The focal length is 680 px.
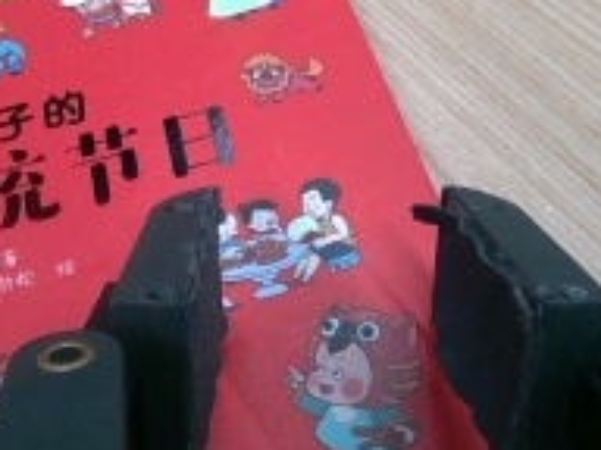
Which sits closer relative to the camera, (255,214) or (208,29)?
(255,214)

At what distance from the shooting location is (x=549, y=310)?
0.226ft

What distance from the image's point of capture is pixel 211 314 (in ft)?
0.28

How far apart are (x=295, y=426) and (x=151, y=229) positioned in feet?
0.14

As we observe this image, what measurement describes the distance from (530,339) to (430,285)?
46 mm

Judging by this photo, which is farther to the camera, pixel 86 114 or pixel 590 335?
pixel 86 114

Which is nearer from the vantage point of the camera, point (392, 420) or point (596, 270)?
point (392, 420)

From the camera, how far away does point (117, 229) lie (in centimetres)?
12.5

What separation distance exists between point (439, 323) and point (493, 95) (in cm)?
6.3

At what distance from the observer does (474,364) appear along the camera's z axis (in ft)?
0.27

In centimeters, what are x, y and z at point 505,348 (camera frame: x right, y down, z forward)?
(2.2, 1.3, 7.5)

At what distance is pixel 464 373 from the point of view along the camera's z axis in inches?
3.63

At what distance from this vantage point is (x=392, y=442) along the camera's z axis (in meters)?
0.10

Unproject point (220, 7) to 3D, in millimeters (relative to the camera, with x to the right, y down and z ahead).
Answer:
(-18, -49, 152)

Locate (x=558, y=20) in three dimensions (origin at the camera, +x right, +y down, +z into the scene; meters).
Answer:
(0.060, -0.048, 0.159)

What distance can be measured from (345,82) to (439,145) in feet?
0.08

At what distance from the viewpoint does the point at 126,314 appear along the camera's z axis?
7.0 cm

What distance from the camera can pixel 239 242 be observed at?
0.12 m

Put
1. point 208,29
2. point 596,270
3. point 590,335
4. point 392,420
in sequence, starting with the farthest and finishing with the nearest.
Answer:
point 208,29 → point 596,270 → point 392,420 → point 590,335

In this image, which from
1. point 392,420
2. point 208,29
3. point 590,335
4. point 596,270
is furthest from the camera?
point 208,29

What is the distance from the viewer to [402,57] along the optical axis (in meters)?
0.16

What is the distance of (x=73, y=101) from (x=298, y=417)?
8.1 cm

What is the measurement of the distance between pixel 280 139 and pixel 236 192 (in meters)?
0.01
